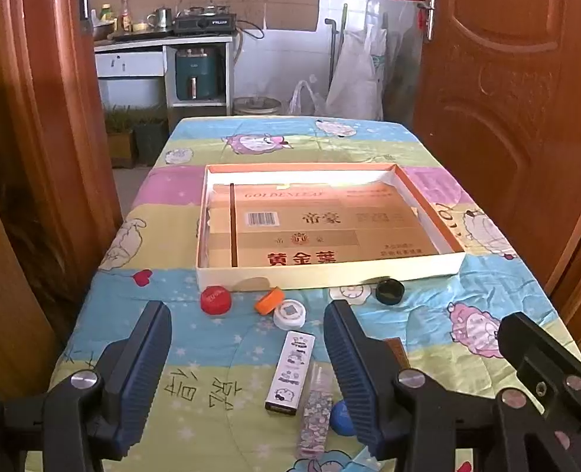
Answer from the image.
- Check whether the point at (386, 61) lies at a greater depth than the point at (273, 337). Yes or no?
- Yes
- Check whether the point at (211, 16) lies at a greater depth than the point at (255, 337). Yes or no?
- Yes
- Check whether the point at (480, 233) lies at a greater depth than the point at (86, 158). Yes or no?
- Yes
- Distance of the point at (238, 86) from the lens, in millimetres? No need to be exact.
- 2109 mm
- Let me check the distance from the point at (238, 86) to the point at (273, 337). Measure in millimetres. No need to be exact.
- 2080 mm
